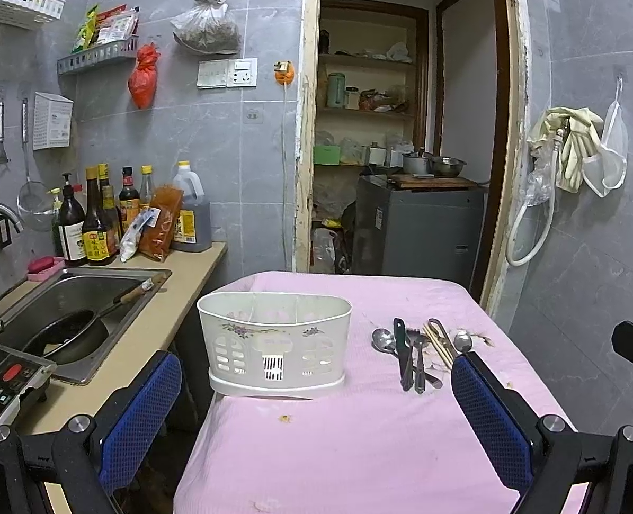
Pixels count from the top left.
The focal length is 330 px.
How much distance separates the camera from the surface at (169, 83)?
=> 79.8 centimeters
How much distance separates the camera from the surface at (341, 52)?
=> 196.9 centimeters
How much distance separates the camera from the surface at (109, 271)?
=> 73.2 centimeters
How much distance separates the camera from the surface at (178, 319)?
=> 56.2 centimeters
